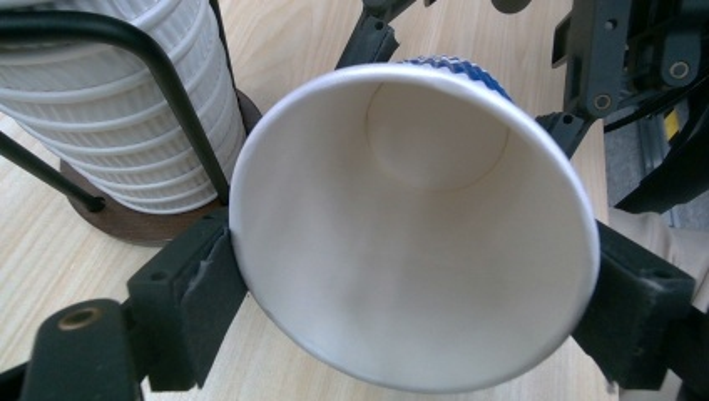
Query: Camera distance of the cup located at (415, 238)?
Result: 132 millimetres
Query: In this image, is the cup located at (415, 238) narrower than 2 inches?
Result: No
